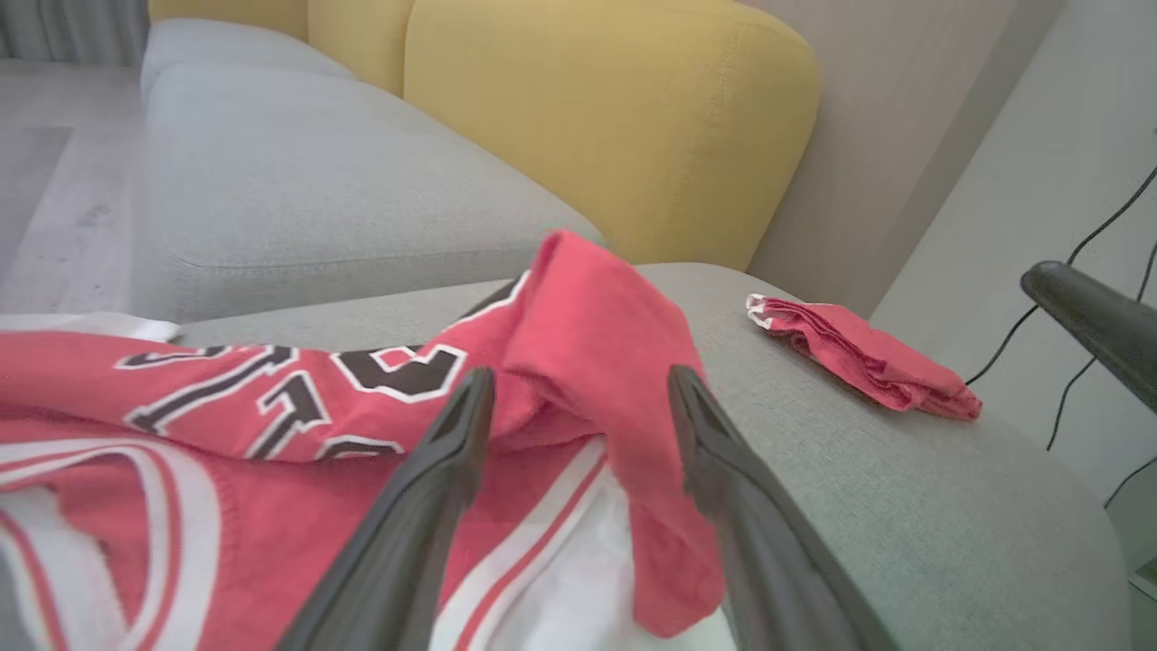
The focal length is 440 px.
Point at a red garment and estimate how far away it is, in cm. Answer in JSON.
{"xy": [191, 527], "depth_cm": 13.9}
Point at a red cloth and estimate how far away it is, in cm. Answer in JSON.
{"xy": [857, 351], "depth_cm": 34.5}
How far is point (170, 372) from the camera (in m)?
0.16
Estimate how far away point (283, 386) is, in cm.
16.3
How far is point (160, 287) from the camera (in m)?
0.38
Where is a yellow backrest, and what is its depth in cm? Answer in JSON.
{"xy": [640, 100], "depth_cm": 65.8}
